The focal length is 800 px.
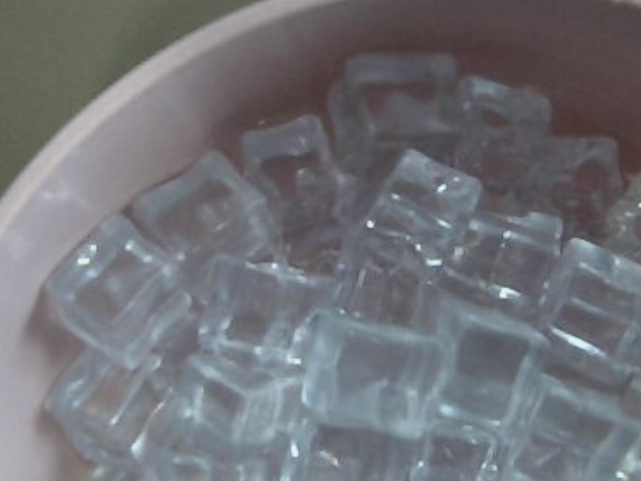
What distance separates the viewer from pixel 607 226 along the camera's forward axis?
0.185 meters

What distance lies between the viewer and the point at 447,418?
6.95 inches

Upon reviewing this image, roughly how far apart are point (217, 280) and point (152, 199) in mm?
24

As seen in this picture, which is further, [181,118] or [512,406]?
[512,406]

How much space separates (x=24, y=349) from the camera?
0.548 feet

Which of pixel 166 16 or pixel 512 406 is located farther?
pixel 166 16

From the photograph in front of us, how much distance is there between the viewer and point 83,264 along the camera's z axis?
16.9 cm

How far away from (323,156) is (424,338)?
0.158 ft

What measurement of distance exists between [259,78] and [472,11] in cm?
4.2

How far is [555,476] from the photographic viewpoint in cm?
17.9

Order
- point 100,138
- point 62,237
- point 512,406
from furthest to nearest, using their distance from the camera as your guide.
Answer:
1. point 512,406
2. point 62,237
3. point 100,138

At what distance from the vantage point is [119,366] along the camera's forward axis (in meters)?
0.180

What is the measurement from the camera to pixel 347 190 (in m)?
0.182

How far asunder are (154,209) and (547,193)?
8.9 cm

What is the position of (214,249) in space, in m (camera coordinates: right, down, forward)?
(-0.024, 0.002, 0.182)

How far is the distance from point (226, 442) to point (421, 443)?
0.044 metres

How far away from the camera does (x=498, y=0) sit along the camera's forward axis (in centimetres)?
13.6

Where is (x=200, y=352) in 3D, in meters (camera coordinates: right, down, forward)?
(-0.028, 0.026, 0.183)

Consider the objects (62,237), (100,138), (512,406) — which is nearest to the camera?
(100,138)

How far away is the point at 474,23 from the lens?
14.7cm

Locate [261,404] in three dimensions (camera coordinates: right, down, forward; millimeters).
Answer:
(-14, 38, 183)

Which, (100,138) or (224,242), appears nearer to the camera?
(100,138)

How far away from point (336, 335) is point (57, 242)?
6.1 centimetres
